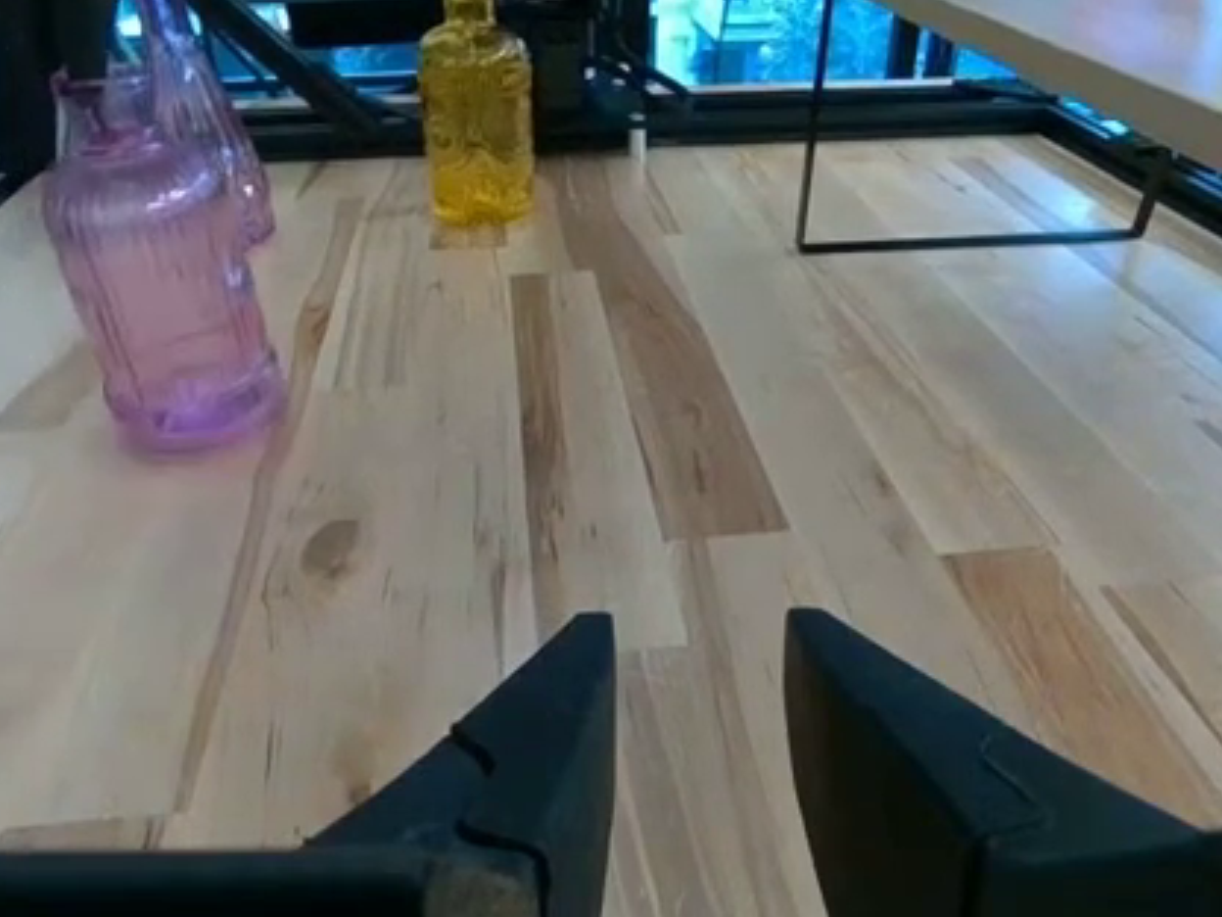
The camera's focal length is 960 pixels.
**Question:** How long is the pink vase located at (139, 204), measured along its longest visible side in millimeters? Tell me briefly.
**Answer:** About 127 mm.

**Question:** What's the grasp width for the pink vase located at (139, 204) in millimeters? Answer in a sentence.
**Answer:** I'd put it at 59 mm.

